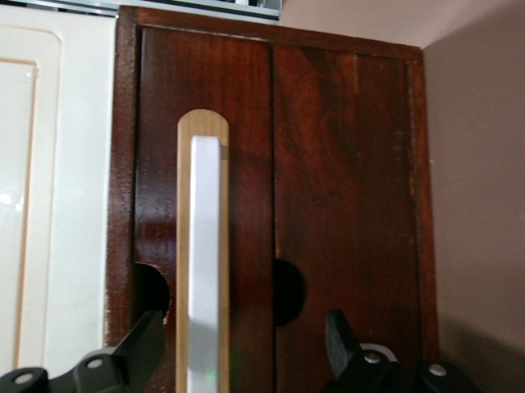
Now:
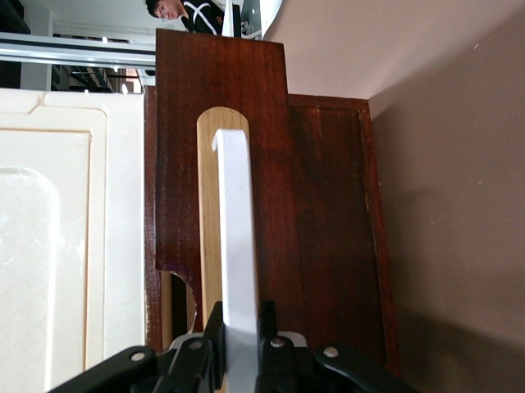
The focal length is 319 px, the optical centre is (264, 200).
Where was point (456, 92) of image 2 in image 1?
out of view
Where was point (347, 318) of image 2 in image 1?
[376, 337]
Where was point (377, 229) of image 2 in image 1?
[423, 221]
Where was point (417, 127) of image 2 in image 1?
[507, 77]
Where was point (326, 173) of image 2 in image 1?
[360, 142]
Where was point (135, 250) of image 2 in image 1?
[94, 233]
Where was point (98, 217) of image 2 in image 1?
[43, 184]
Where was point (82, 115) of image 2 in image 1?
[24, 39]
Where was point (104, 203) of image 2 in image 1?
[53, 165]
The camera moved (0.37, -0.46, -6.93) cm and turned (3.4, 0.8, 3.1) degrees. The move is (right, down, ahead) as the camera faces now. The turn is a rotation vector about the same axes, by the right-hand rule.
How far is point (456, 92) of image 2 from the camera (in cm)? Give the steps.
Same point in image 1: out of view, so can't triangulate
Depth ≈ 19.9 cm
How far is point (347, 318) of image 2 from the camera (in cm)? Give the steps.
Same point in image 1: (376, 337)
Lens distortion: small
Corrected for the turn = (376, 337) rotated by (-3.4, -0.8, -3.1) degrees = (382, 353)
Shift in x = 382 − 347 = 35 px
Pixels from centre = 382 − 264 = 118 px
Depth = (focal length × move right − pixels from centre × move ahead) / shift = (319 × 0.37 − 118 × (-6.93)) / 35 = (118.03 − (-817.74)) / 35 = 935.77 / 35 = 26.7 cm
